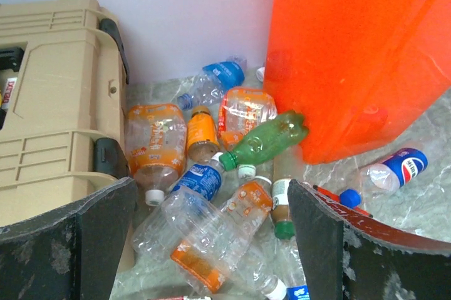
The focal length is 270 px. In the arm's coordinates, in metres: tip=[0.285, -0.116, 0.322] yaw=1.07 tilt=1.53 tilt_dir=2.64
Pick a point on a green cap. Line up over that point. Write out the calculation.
Green cap: pixel (284, 228)
Where the gripper would land: (209, 284)
Error right in the image ~ 0.112 m
Error up in the image ~ 0.078 m
Image right, in the arm's axes = (cos(yaw), sin(yaw)) = (cos(1.07), sin(1.07)) = (0.480, 0.877)
Image up, in the arm's axes = (-sin(yaw), cos(yaw)) = (-0.877, 0.480)
Move = error right * image right + error up * image up = 0.112 * (0.480, 0.877) + 0.078 * (-0.877, 0.480) = (-0.015, 0.136) m
Target = tip + move = (0.285, -0.116) + (-0.015, 0.136) = (0.270, 0.020) m
Distance to move = sqrt((-0.015)**2 + 0.136**2) = 0.137 m
Lined up already (within 0.02 m)? 0.137 >= 0.02, so no
